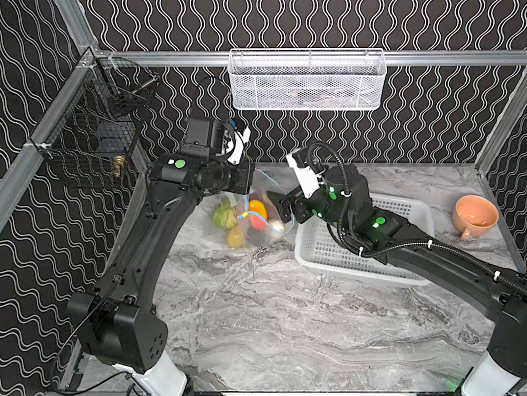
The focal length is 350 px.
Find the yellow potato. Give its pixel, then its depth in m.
(237, 236), 0.966 m
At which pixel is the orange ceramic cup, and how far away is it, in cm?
(472, 215), 106.5 cm
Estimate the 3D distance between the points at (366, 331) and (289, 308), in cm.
19.9
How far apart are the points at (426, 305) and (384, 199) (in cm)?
30.3
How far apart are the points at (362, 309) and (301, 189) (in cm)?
41.3
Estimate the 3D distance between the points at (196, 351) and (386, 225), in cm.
56.0
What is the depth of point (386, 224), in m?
0.593
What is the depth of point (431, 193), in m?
1.161
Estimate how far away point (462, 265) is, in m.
0.506
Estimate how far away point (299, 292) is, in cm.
93.8
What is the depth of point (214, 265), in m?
0.992
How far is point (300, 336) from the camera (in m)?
0.869
